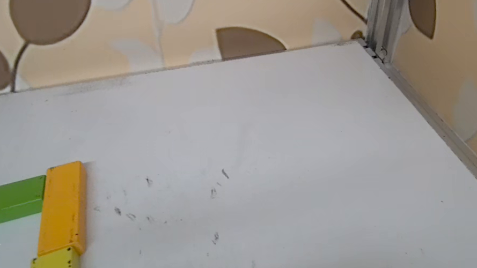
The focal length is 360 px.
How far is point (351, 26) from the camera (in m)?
0.54
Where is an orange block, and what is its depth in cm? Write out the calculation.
Location: (64, 217)
Edge pixels: (41, 208), (85, 209)
Span in the image = √((85 − 41)² + (209 − 208)²) = 44 px
Physical span ≈ 3.6 cm
Distance from the camera = focal length × physical span / span in the image = 360 × 3.6 / 44 = 29.5 cm
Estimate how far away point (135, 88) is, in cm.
46.2
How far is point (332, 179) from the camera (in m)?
0.35
